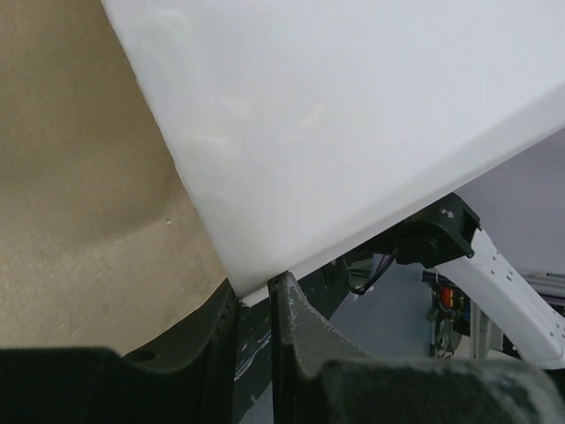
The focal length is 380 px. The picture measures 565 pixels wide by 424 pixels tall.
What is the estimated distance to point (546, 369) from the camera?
0.46 metres

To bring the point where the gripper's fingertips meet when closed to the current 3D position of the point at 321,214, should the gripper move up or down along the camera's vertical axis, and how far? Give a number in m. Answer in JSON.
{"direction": "up", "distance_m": 0.025}

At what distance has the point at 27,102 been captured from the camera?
0.691ft

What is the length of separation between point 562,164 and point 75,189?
688mm

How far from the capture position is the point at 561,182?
2.014ft

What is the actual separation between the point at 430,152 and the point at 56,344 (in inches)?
9.52

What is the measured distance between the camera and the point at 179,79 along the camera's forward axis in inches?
5.13

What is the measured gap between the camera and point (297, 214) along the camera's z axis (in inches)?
6.04

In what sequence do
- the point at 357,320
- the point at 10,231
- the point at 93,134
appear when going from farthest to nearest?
the point at 357,320
the point at 93,134
the point at 10,231

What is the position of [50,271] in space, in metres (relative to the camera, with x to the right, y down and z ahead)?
(-0.140, 0.036, 0.227)

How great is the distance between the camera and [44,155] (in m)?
0.22

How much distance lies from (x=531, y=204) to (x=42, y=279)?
722 mm

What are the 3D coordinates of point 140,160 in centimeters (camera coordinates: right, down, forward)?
(-10.1, -3.7, 27.0)

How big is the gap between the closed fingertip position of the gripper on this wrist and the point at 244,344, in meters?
0.25

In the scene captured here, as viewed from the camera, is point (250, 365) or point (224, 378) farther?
point (250, 365)

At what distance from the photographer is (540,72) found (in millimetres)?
163

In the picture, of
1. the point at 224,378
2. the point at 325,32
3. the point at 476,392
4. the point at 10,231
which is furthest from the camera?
the point at 10,231

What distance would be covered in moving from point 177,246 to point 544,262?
2.231 feet

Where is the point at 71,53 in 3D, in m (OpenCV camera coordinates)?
(-0.127, -0.095, 0.227)

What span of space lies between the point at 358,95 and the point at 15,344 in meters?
0.23

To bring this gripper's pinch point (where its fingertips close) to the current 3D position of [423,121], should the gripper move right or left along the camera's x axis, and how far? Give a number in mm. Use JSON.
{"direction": "right", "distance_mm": 68}

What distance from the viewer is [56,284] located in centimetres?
23.1

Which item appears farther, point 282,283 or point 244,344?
point 244,344

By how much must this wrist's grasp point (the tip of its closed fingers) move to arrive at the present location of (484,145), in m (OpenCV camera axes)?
(0.097, -0.056, 0.019)

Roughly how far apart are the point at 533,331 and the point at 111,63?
51.5 centimetres

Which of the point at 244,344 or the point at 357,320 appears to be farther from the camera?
the point at 357,320

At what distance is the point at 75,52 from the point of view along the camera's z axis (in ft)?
0.75
